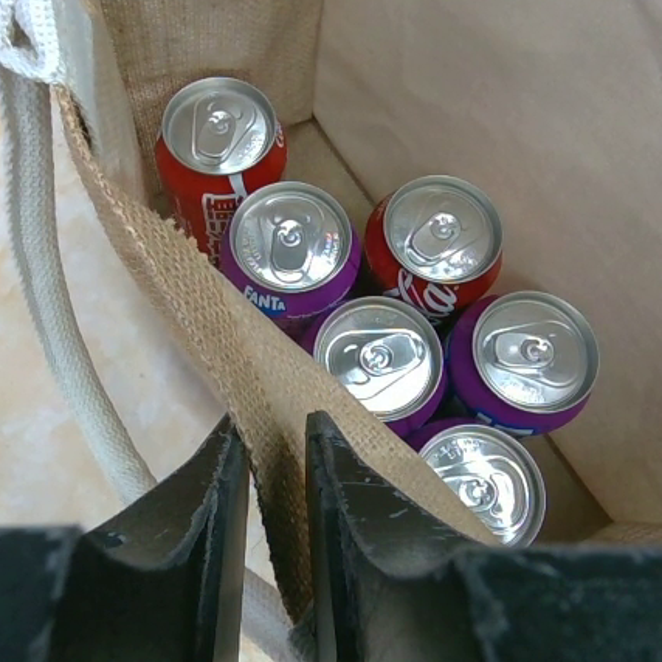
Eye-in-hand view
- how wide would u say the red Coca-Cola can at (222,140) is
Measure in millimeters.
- The red Coca-Cola can at (222,140) measures 52 millimeters across.
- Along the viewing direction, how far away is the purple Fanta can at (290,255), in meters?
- The purple Fanta can at (290,255) has a depth from the camera of 0.267 meters.
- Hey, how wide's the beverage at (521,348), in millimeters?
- The beverage at (521,348) measures 62 millimeters across.
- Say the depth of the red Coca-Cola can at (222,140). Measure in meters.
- The camera sees the red Coca-Cola can at (222,140) at a depth of 0.282 meters.
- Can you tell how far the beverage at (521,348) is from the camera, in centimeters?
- From where the picture was taken, the beverage at (521,348) is about 25.6 centimeters away.
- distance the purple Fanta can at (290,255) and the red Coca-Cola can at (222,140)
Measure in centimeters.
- Measured in 3D, the distance from the purple Fanta can at (290,255) to the red Coca-Cola can at (222,140) is 6.6 centimeters.
